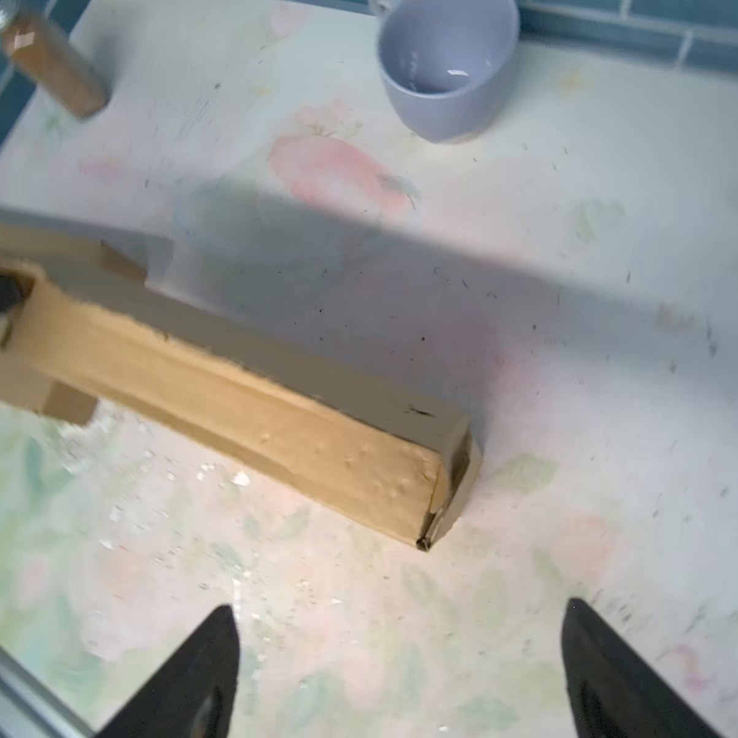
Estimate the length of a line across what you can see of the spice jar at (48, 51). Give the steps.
Real size ≈ 6.0 cm
Edge pixels: (26, 75), (65, 35)
Size in pixels = √((65 - 26)² + (75 - 35)²) = 56 px
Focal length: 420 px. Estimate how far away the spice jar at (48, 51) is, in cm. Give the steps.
Depth = focal length × real size / size in pixels = 420 × 6.0 / 56 = 45.0 cm
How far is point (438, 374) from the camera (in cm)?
36.3
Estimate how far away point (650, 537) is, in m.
0.306
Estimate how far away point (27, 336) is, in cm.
25.2
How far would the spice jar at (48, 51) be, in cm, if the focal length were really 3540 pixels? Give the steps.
Depth = focal length × real size / size in pixels = 3540 × 6.0 / 56 = 379.3 cm
